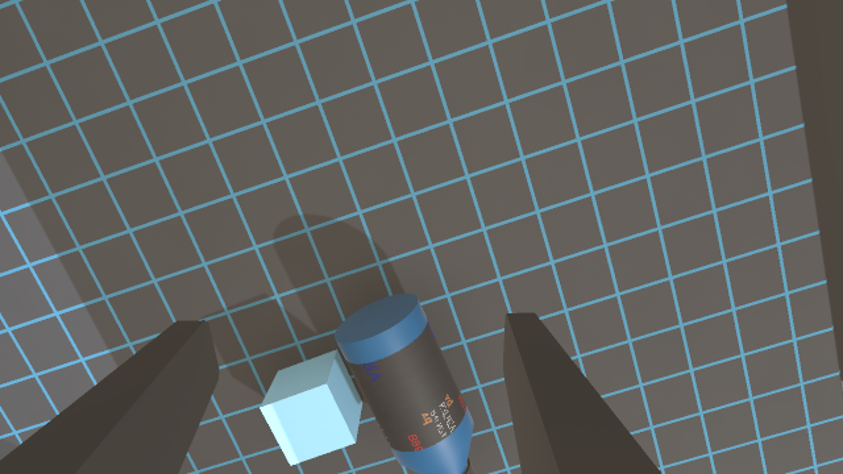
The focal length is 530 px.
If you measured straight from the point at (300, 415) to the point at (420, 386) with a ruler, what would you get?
around 8 cm
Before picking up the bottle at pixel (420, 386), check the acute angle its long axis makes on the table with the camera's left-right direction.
around 67 deg
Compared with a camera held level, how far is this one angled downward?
around 75 deg
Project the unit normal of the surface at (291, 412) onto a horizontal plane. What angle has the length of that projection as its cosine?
around 90 deg
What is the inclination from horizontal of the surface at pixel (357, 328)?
around 90 deg
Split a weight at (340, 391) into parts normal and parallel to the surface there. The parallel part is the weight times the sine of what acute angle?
around 90 deg
